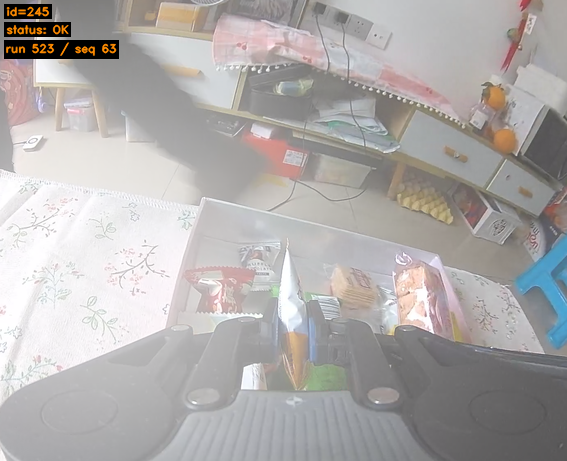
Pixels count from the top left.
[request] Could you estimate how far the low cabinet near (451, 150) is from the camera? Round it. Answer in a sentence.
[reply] From the viewpoint of this photo, the low cabinet near (451, 150) is 0.93 m away.
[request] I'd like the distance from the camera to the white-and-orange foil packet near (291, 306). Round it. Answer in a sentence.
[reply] The white-and-orange foil packet near (291, 306) appears at a camera distance of 0.12 m.
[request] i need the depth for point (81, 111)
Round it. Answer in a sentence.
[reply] The depth at point (81, 111) is 0.84 m.
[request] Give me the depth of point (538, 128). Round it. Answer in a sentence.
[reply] From where the picture was taken, point (538, 128) is about 0.80 m away.
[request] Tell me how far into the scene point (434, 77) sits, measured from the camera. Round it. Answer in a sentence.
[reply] Point (434, 77) has a depth from the camera of 1.01 m.
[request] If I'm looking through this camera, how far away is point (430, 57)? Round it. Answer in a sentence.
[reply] From the viewpoint of this photo, point (430, 57) is 0.96 m away.
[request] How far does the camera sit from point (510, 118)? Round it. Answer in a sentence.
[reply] Point (510, 118) has a depth from the camera of 0.92 m.
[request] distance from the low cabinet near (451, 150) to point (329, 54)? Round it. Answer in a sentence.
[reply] Measured in 3D, the distance from the low cabinet near (451, 150) to point (329, 54) is 0.53 m.
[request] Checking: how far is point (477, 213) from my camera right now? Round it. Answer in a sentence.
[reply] Relative to the camera, point (477, 213) sits at a depth of 1.16 m.
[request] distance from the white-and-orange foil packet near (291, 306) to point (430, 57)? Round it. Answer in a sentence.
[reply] The vector from the white-and-orange foil packet near (291, 306) to point (430, 57) has a length of 1.24 m.
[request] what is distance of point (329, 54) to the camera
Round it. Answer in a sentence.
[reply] Point (329, 54) sits 0.77 m from the camera.
